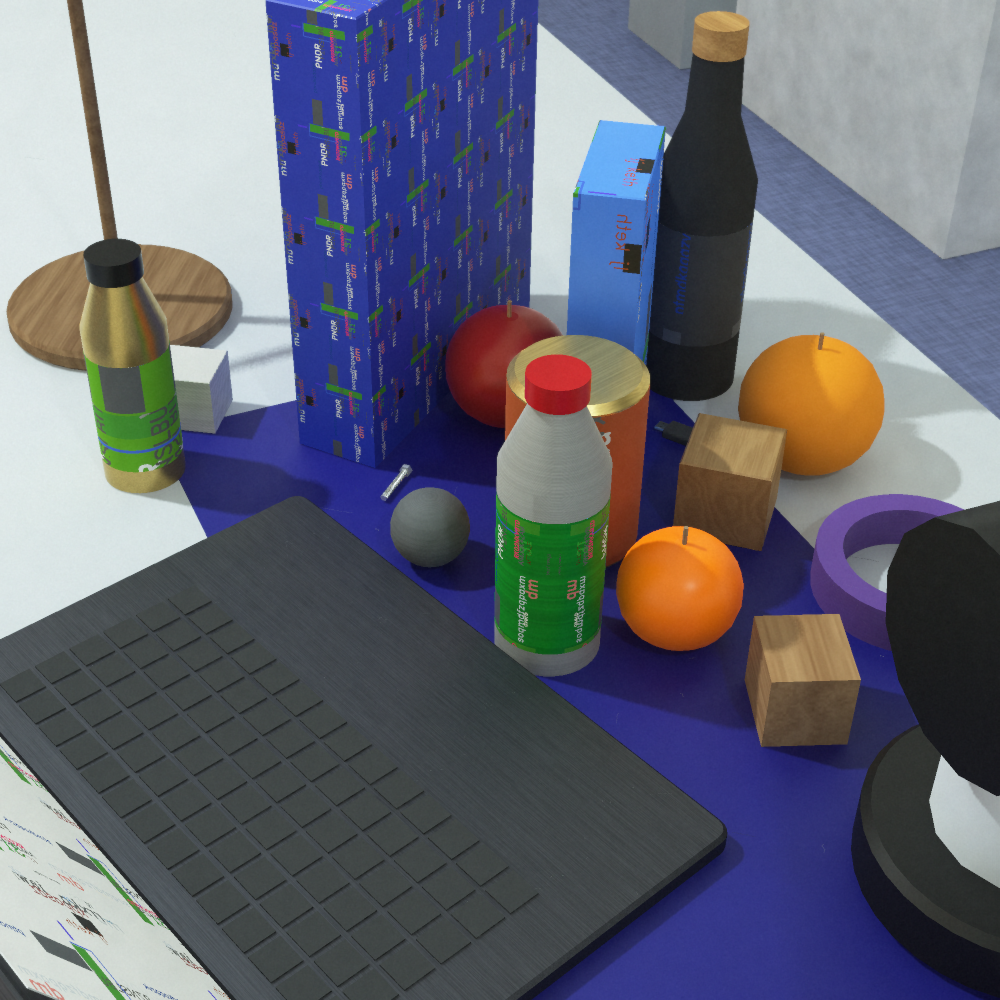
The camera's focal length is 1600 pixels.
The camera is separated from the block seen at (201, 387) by 941 millimeters.
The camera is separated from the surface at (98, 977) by 510 millimeters.
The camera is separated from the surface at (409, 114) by 846 millimeters.
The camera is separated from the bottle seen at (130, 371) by 864 millimeters.
